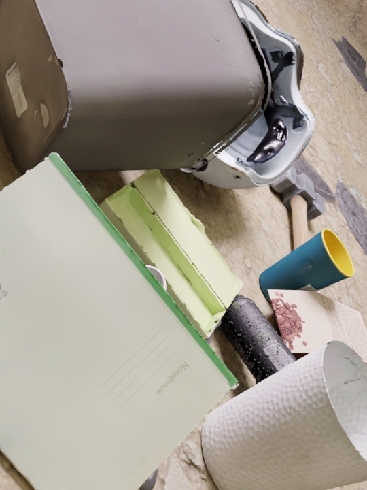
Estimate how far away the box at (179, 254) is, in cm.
71.7
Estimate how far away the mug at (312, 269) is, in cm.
91.1
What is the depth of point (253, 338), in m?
0.71
